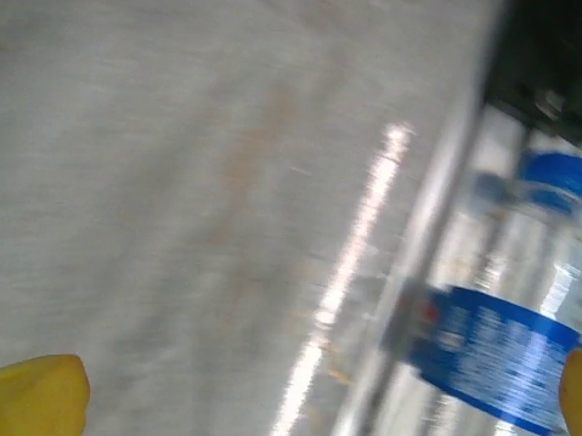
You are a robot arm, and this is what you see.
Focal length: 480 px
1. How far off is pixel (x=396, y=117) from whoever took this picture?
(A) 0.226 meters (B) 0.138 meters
(A) 0.226 meters
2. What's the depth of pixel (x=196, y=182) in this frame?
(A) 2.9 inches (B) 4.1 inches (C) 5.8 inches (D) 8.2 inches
(D) 8.2 inches
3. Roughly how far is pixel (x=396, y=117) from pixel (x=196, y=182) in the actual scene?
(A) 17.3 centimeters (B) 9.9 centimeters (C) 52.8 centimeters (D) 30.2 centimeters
(B) 9.9 centimeters
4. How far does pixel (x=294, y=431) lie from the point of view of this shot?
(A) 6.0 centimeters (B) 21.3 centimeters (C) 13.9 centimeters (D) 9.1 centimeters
(B) 21.3 centimeters
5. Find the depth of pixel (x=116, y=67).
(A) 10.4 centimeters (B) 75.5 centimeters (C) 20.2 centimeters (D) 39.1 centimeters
(C) 20.2 centimeters
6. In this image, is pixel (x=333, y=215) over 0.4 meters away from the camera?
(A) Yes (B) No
(B) No
